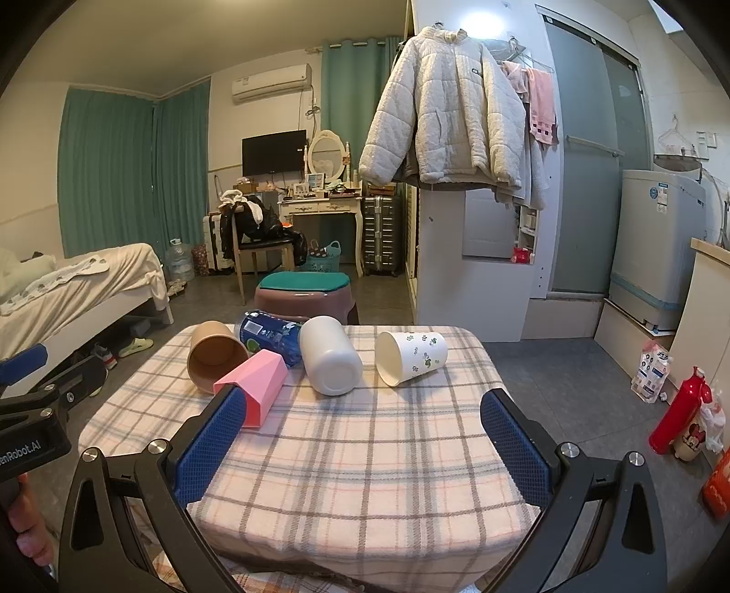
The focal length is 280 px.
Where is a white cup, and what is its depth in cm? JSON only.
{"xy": [404, 355], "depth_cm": 33.0}
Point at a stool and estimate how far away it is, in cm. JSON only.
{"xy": [292, 295], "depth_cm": 83.6}
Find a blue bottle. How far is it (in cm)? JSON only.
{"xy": [259, 330], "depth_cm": 38.7}
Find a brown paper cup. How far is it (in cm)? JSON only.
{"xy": [216, 353], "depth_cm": 39.5}
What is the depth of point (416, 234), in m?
1.96
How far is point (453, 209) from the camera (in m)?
1.16
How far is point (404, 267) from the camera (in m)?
2.56
